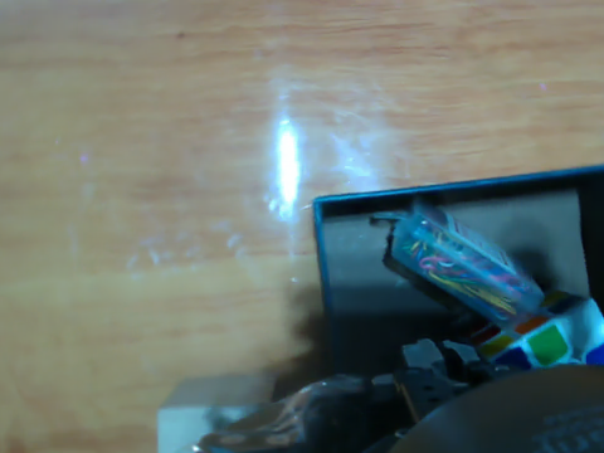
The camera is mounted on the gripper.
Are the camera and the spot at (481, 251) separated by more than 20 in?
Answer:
No.
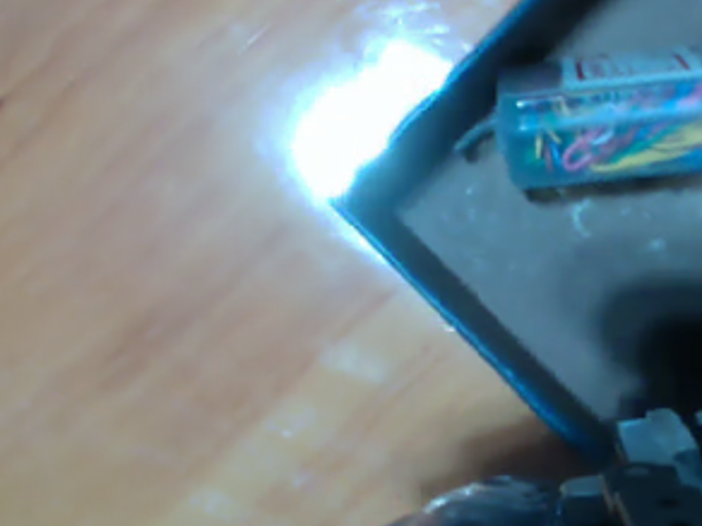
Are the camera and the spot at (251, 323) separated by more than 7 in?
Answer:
Yes.
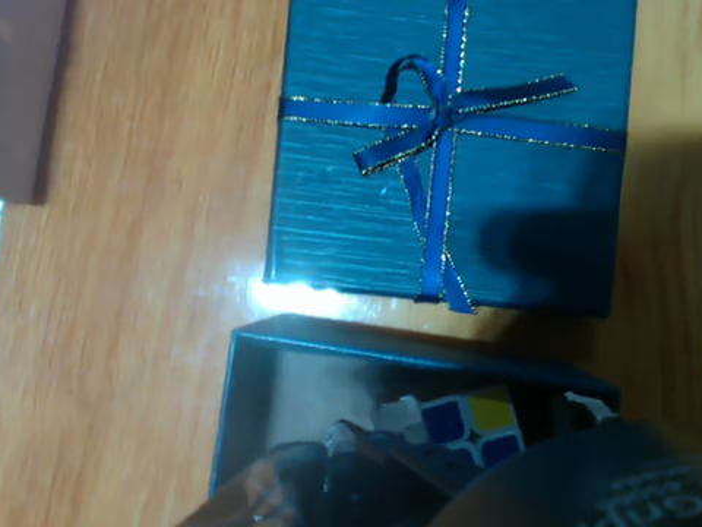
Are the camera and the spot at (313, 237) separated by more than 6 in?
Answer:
Yes.
